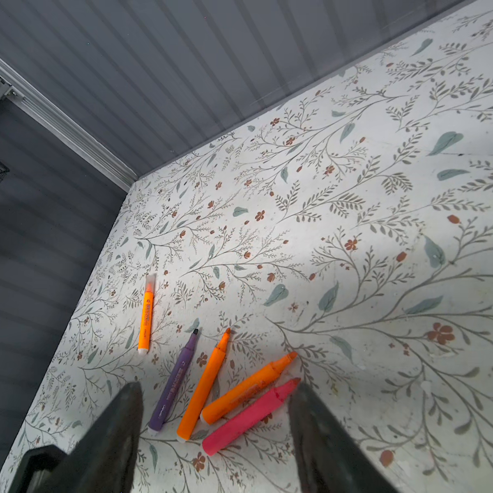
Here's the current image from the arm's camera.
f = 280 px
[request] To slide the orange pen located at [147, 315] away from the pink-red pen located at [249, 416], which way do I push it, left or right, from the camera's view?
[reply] left
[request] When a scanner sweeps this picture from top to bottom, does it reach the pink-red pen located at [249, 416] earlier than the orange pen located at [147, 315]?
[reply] no
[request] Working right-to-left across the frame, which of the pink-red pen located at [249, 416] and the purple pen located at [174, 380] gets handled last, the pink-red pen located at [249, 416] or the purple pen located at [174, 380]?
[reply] the purple pen
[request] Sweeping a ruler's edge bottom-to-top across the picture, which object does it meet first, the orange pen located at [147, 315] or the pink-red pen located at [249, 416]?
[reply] the pink-red pen
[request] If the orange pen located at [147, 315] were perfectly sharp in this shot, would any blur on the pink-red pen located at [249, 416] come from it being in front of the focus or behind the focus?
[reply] in front of the focus
